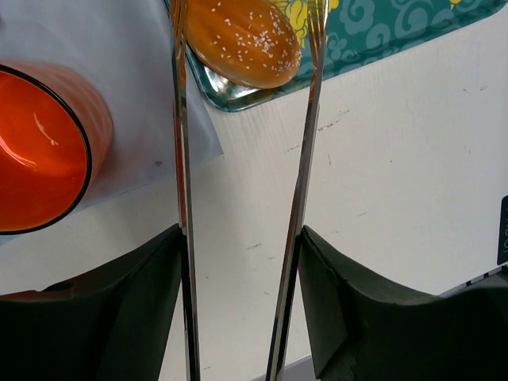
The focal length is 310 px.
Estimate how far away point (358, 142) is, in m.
0.286
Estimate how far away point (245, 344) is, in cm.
36.3
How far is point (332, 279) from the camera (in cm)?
8.5
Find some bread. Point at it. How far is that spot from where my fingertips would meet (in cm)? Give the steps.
Where the fingertips would meet: at (241, 229), depth ≈ 14.9 cm
Bread: at (244, 39), depth ≈ 18.4 cm
Ahead = object depth - fingertip depth = 18.4 - 14.9 = 3.5 cm
Right of the fingertips ≈ 0.0 cm
Down from the fingertips ≈ -11.0 cm
Distance = √(ahead² + right² + down²) = √(3.5² + 0.0² + (-11.0)²) = 11.5 cm
